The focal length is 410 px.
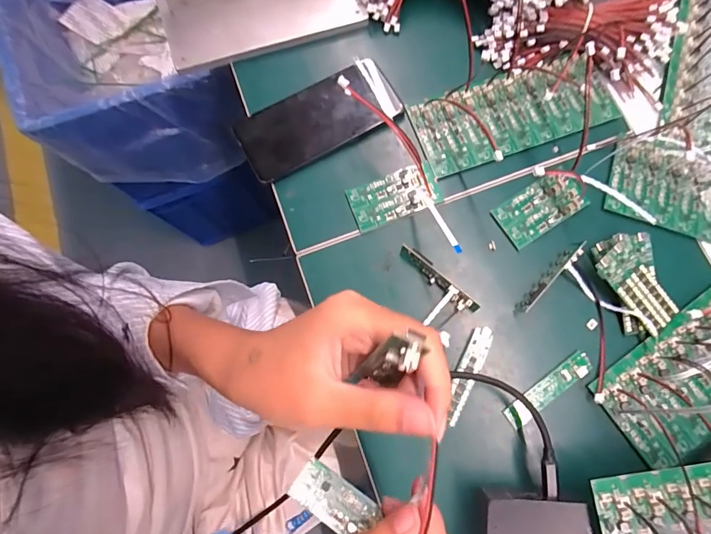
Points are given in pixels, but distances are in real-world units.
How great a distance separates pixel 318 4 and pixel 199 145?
345mm

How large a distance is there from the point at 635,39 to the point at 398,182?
0.261 meters

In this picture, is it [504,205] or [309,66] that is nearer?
[504,205]

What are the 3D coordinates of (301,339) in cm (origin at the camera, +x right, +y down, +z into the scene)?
(-2.4, 3.3, 19.4)

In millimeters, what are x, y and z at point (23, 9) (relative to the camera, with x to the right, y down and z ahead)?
(-515, -406, 687)

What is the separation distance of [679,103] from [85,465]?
56.5cm

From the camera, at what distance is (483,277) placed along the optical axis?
1.177 feet

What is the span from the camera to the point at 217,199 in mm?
896

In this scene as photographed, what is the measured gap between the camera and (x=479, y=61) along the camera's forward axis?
399mm

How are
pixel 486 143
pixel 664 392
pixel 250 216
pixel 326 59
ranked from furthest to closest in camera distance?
1. pixel 250 216
2. pixel 326 59
3. pixel 486 143
4. pixel 664 392

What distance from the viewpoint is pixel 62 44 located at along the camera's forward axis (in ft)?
2.505

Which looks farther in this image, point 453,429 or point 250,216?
point 250,216

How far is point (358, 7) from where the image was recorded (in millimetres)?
411

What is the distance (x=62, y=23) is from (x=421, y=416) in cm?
93.8

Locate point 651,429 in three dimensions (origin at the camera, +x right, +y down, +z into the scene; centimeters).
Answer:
(23.7, 13.0, 30.6)

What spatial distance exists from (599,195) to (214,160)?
23.55 inches

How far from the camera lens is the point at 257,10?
1.396 feet

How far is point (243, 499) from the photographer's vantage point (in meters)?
0.443

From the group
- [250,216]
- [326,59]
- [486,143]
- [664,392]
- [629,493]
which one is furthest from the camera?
[250,216]

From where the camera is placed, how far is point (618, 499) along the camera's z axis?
25.3 cm

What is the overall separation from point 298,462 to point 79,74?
2.404 ft

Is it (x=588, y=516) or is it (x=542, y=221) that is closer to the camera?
(x=588, y=516)

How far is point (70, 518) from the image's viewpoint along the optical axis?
0.258 m
